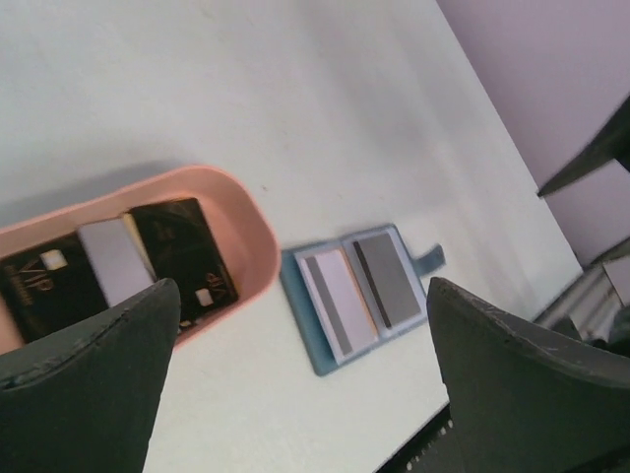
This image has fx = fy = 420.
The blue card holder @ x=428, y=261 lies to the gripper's right.
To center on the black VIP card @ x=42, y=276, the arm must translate left.
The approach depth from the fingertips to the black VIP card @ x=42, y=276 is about 0.057 m.
